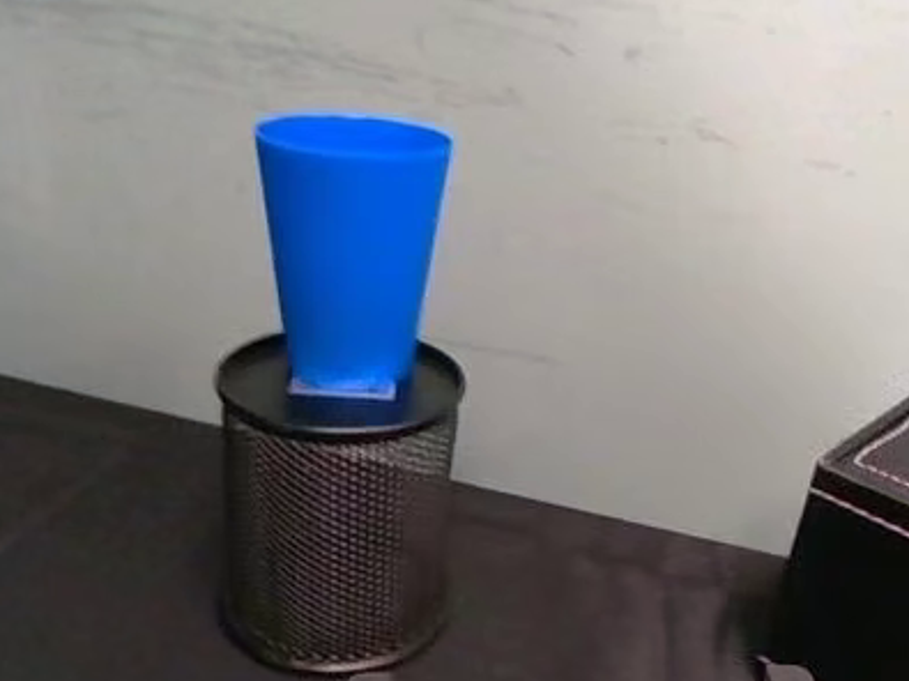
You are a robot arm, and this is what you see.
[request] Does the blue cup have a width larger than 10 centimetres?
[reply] No
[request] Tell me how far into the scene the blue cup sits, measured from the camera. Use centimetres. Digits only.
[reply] 26.6
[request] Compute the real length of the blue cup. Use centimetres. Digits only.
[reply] 9.8
